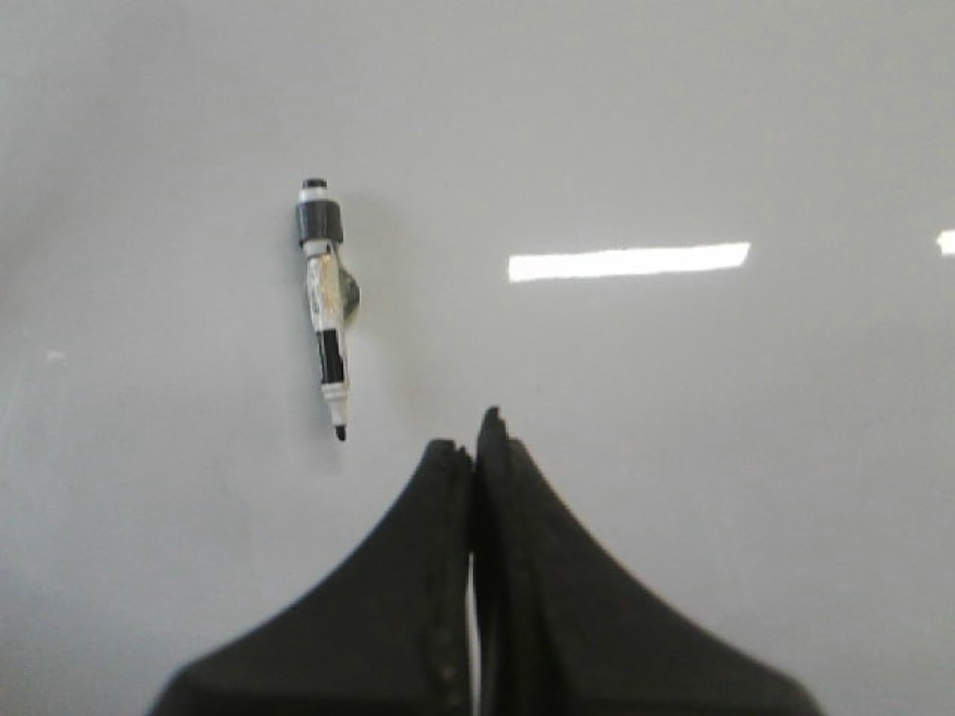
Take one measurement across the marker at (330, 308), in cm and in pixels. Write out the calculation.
Real span ≈ 13.8 cm
Endpoints: (314, 180), (346, 434)
Apparent span = √((346 − 314)² + (434 − 180)²) = 256 px
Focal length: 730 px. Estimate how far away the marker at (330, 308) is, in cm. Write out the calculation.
Distance from the camera = focal length × real span / apparent span = 730 × 13.8 / 256 = 39.4 cm
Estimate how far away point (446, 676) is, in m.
0.06
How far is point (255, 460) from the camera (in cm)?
41.4
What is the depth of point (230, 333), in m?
0.41
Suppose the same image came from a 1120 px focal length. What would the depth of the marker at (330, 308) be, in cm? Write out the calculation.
Distance from the camera = focal length × real span / apparent span = 1120 × 13.8 / 256 = 60.4 cm
